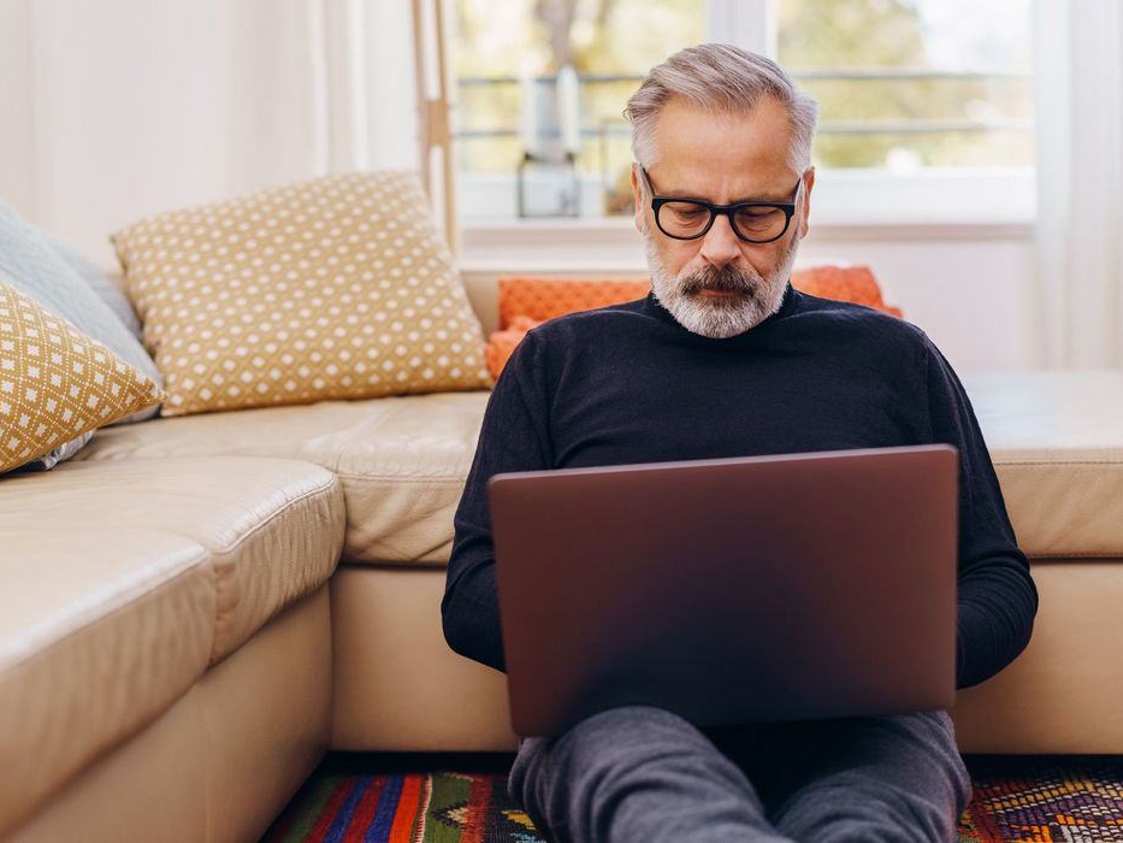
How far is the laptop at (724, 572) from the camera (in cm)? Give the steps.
Opposite edges: (499, 608), (955, 578)
True span ≈ 31.5 cm
Apparent span = √((955 - 499)² + (608 - 578)²) = 457 px
Focal length ≈ 1360 px
Distance = focal length × true span / apparent span = 1360 × 31.5 / 457 = 93.7 cm
